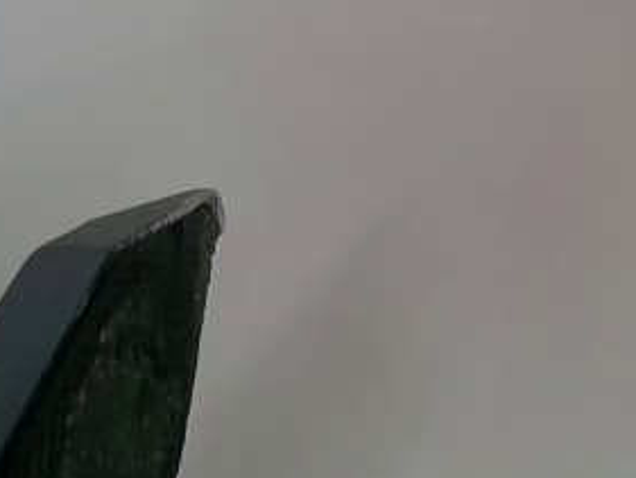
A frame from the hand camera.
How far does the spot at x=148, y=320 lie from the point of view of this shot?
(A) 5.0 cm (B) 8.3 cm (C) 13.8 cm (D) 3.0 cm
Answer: B
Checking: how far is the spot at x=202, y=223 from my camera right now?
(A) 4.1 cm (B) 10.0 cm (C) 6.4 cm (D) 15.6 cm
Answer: B
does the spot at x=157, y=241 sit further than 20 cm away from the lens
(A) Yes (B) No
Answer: B
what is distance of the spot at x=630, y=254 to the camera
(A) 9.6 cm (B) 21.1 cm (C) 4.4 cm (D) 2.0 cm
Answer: B
